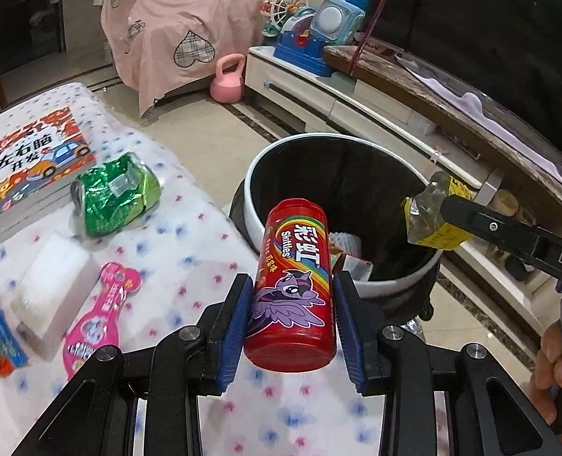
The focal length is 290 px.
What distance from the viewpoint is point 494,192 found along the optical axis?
2.154 feet

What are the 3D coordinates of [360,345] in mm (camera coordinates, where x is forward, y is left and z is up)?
(73, -22, -33)

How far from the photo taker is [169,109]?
1.275 meters

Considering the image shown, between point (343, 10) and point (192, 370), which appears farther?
point (343, 10)

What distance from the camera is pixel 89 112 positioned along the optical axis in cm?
34.2

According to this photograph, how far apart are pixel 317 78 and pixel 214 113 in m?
0.560

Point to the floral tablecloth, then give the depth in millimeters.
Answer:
(193, 228), 240 millimeters

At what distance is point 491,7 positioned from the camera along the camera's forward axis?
0.505m

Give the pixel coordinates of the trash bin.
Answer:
(258,181)

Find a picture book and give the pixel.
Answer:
[33, 167]

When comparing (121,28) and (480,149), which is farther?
(121,28)

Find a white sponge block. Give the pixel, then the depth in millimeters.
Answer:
(51, 288), 153 millimeters

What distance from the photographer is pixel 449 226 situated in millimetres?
163

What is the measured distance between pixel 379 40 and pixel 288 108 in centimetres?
48.5

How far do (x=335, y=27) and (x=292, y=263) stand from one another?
119.3 cm

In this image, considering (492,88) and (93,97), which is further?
(492,88)

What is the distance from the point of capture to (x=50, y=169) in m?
0.225

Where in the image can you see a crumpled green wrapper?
(116, 193)

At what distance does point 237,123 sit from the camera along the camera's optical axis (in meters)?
1.249

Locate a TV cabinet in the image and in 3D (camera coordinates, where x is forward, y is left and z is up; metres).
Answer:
(350, 98), at (0.893, -0.239, 0.443)

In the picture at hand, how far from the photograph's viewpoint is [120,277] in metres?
0.196

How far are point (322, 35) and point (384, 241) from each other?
102.3 cm

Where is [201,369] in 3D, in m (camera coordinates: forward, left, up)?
(0.069, 0.021, -0.038)
